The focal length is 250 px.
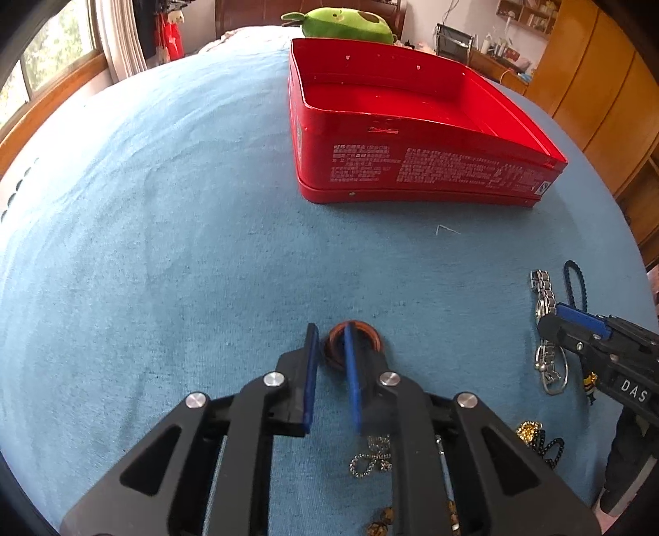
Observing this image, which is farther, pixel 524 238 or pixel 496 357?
pixel 524 238

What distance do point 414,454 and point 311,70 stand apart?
0.35 metres

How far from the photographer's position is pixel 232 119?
0.20m

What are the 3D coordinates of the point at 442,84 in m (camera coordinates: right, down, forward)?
(0.157, -0.263, 0.260)

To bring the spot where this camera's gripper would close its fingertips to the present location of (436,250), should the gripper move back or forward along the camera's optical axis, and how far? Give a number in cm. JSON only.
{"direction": "forward", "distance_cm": 2.0}

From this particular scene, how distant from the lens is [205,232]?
141 mm

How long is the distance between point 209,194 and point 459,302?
17.5 cm

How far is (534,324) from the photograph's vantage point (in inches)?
5.25

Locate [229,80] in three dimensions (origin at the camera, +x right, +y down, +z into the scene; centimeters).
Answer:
(-13.9, -26.2, 25.5)

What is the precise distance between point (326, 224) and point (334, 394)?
9.6 centimetres

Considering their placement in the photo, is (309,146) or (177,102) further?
(177,102)

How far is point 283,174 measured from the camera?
168 millimetres

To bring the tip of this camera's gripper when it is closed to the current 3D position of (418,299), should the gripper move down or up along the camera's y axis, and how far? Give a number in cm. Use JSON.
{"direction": "up", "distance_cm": 1.9}

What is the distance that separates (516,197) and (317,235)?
0.17m

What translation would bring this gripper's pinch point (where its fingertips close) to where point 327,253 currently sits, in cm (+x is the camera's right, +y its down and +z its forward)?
(-0.2, -4.5, 1.1)

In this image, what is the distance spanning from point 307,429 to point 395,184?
137 millimetres

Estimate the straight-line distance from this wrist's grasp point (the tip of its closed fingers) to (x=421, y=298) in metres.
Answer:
0.06

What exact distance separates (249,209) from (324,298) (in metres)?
0.07

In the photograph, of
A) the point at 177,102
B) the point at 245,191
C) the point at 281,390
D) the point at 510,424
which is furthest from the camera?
the point at 177,102

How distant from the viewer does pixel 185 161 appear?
170 mm

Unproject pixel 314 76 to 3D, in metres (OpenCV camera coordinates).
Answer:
(-0.020, -0.241, 0.245)

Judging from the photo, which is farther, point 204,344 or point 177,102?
point 177,102

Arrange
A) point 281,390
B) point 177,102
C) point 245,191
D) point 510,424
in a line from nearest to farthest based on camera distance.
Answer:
1. point 281,390
2. point 510,424
3. point 245,191
4. point 177,102

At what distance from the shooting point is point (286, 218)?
0.494ft

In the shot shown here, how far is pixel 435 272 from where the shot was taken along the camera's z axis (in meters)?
0.14

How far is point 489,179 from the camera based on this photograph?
0.15 metres

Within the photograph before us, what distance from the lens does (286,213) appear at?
0.15m
